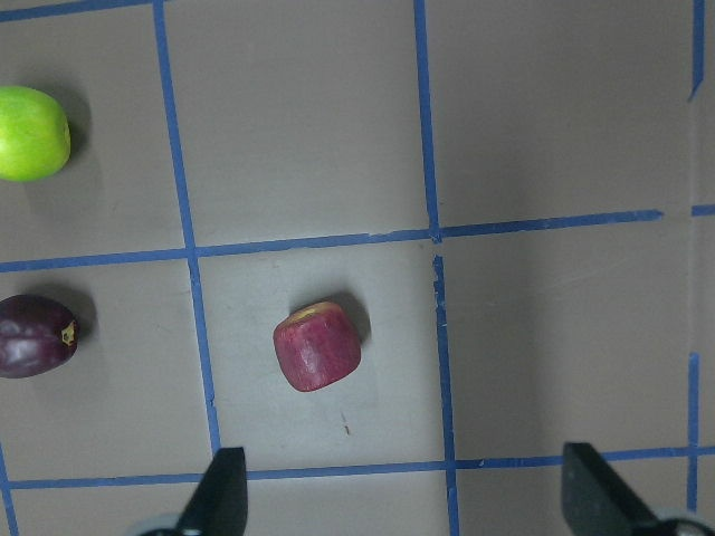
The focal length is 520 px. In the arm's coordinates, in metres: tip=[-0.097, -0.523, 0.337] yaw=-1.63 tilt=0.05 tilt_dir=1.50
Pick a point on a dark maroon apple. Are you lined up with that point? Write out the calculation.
Dark maroon apple: pixel (38, 328)
Spot straight below the gripper: (392, 289)
Error right in the image: about -0.322 m
Error up in the image: about -0.025 m
Image right, in the arm's axes = (cos(yaw), sin(yaw)) = (cos(-1.63), sin(-1.63)) = (-0.059, -0.998)
Image up, in the arm's axes = (-sin(yaw), cos(yaw)) = (0.998, -0.059)
Move = error right * image right + error up * image up = -0.322 * (-0.059, -0.998) + (-0.025) * (0.998, -0.059) = (-0.006, 0.323) m
Target = tip + move = (-0.097, -0.523) + (-0.006, 0.323) = (-0.103, -0.200) m
Length of the move = sqrt((-0.006)^2 + 0.323^2) = 0.323 m
Lined up (within 0.02 m)? 0.323 >= 0.02, so no
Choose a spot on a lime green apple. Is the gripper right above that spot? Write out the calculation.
Lime green apple: pixel (34, 120)
Spot straight below the gripper: (392, 289)
Error right in the image: about -0.300 m
Error up in the image: about 0.158 m
Image right, in the arm's axes = (cos(yaw), sin(yaw)) = (cos(-1.63), sin(-1.63)) = (-0.059, -0.998)
Image up, in the arm's axes = (-sin(yaw), cos(yaw)) = (0.998, -0.059)
Move = error right * image right + error up * image up = -0.300 * (-0.059, -0.998) + 0.158 * (0.998, -0.059) = (0.175, 0.290) m
Target = tip + move = (-0.097, -0.523) + (0.175, 0.290) = (0.078, -0.233) m
Length of the move = sqrt(0.175^2 + 0.290^2) = 0.339 m
Lined up (within 0.02 m)? 0.339 >= 0.02, so no
